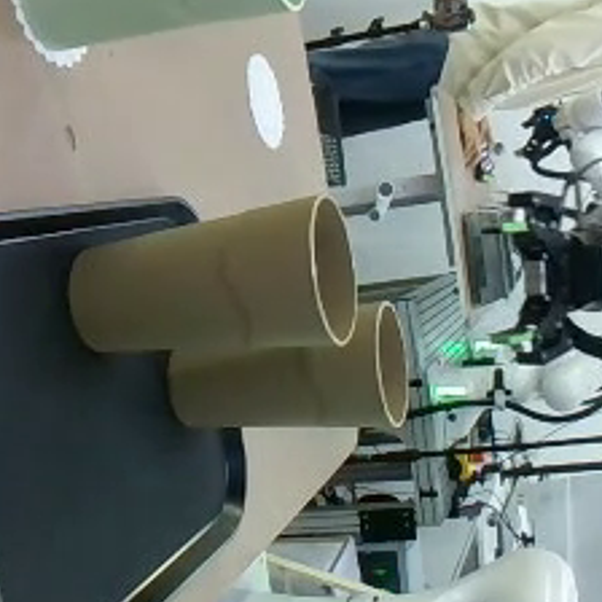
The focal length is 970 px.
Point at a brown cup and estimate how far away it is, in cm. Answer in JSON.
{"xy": [259, 278], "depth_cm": 51.9}
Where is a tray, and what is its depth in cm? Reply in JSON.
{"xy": [98, 503], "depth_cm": 59.0}
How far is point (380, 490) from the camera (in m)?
2.77
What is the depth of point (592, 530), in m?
2.55
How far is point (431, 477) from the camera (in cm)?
265.0
